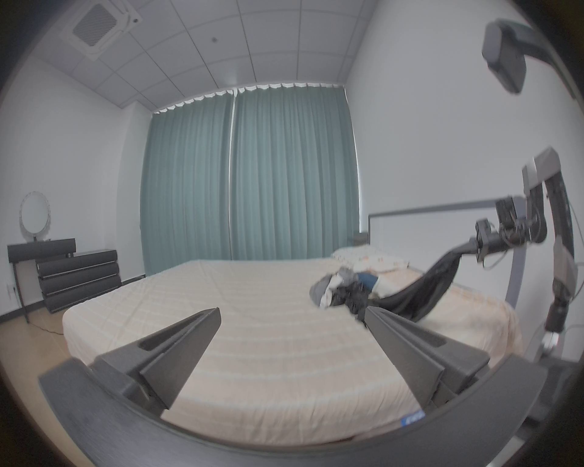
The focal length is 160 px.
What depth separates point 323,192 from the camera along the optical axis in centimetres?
198.1

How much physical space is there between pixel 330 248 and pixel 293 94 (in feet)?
7.616

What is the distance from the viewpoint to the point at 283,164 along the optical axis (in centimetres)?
194.6

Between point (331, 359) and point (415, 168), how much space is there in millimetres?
1259

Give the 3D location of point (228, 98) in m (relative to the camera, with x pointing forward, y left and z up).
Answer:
(1.860, 0.962, 2.079)

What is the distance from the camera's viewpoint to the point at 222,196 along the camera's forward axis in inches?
77.16

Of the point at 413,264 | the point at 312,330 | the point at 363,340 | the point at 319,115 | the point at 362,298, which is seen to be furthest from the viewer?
the point at 319,115

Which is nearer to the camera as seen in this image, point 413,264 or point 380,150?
point 413,264

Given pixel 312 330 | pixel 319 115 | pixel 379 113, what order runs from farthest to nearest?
pixel 319 115
pixel 379 113
pixel 312 330

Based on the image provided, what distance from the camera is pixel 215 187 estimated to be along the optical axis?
6.400ft

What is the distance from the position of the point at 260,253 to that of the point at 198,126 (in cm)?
213.1

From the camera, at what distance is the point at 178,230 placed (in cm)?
198.4

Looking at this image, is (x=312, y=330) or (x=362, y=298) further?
(x=362, y=298)

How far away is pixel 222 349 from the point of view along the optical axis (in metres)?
0.390

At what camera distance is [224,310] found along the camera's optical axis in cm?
62.2

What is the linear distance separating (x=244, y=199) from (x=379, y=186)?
5.232ft

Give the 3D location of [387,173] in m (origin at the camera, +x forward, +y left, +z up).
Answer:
(1.286, -0.897, 0.564)

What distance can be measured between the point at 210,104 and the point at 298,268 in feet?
8.946

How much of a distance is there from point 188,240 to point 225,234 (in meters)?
0.596

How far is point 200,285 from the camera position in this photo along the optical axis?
0.894 meters

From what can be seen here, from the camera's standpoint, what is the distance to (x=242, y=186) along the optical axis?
195.8cm

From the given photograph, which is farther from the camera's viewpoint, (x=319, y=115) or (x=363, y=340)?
(x=319, y=115)

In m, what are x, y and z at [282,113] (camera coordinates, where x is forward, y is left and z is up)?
(1.894, 0.133, 1.682)
